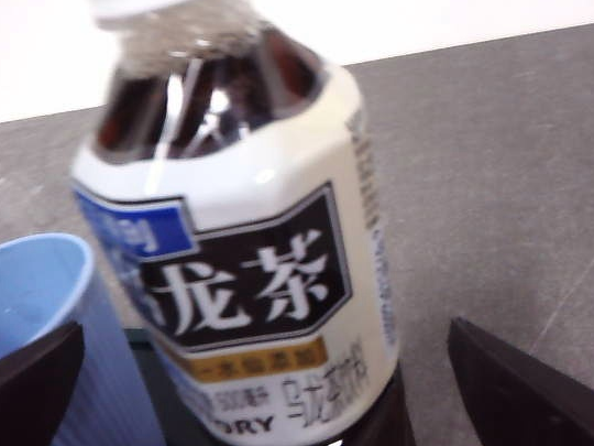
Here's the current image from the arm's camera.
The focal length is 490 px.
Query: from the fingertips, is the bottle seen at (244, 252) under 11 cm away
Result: Yes.
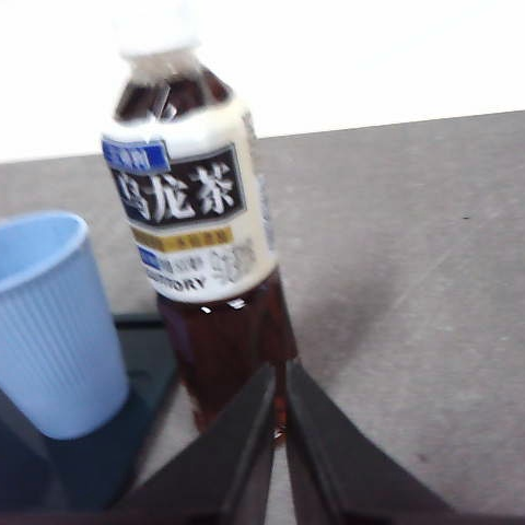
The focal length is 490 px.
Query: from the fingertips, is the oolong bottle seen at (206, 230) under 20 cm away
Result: Yes.
